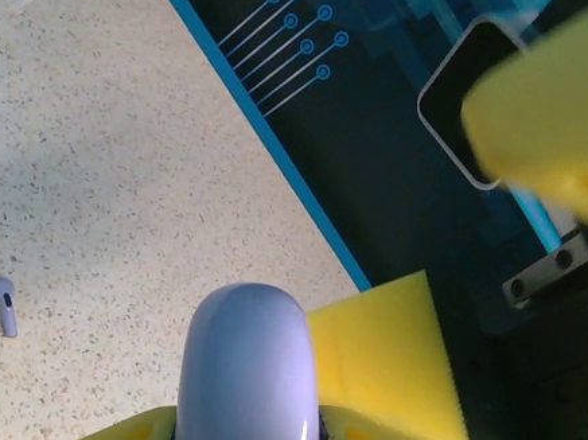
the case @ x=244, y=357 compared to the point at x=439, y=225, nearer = The case @ x=244, y=357.
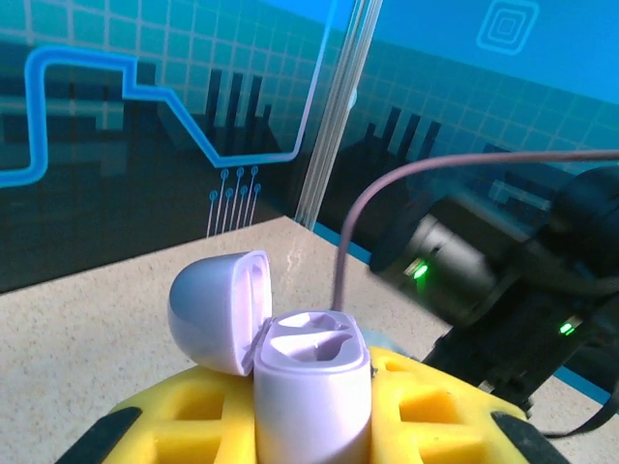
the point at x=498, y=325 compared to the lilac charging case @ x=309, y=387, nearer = The lilac charging case @ x=309, y=387.
